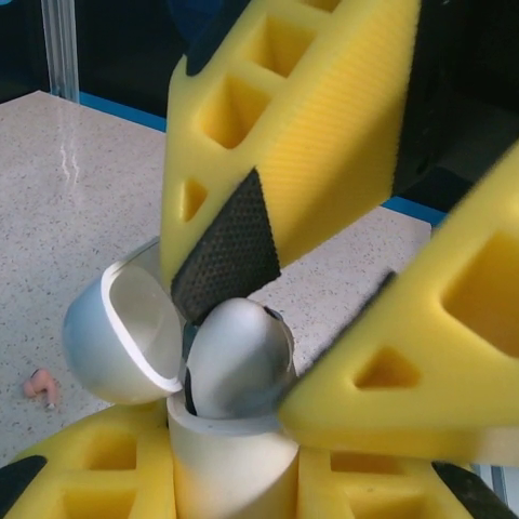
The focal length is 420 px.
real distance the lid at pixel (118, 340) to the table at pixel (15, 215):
48.1 cm
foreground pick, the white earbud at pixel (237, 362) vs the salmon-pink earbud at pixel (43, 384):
the white earbud
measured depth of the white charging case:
5.7 cm
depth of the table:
47.4 cm
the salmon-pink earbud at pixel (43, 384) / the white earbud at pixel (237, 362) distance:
30.1 cm
